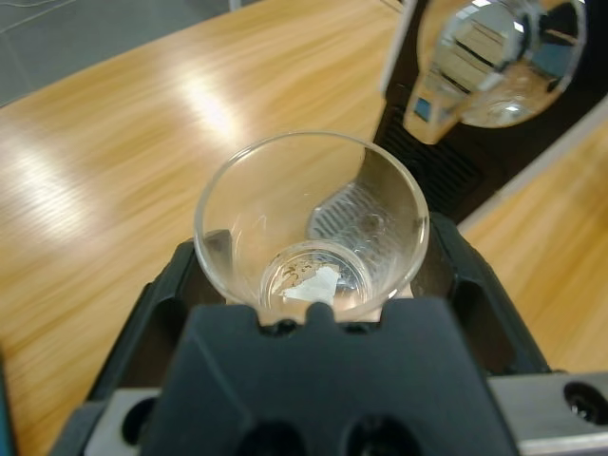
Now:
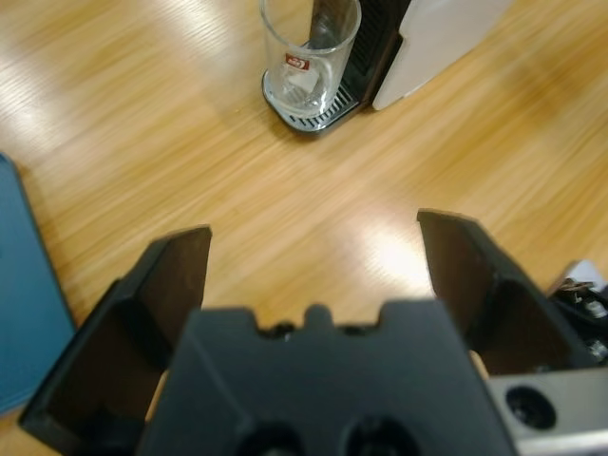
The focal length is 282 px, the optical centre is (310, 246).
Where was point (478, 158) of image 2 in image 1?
[572, 298]
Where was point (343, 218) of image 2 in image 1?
hidden
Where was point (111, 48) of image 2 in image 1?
[136, 197]
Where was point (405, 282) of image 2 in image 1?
out of view
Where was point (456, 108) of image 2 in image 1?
[530, 238]
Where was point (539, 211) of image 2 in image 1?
out of view
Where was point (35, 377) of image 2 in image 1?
out of view
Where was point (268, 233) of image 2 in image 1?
hidden
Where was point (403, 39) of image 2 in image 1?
[496, 197]
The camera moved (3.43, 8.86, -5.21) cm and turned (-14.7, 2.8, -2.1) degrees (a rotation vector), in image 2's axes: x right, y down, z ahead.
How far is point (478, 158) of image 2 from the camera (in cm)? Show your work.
Same point in image 1: (572, 298)
Lens distortion: small
Without the rotation = (572, 298) rotated by (14.7, -2.8, 2.1) degrees = (543, 233)
Parallax in y = 233 − 158 = 75 px
Pixels from centre = 233 − 246 = -13 px
Depth = (focal length × move down − pixels from centre × move ahead) / parallax = (282 × 8.86 − (-13) × (-5.21)) / 75 = (2498.52 − 67.73) / 75 = 2430.79 / 75 = 32.4 cm
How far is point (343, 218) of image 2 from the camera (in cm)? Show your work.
Same point in image 1: hidden, so can't triangulate
Depth by eye ≈ 29.1 cm
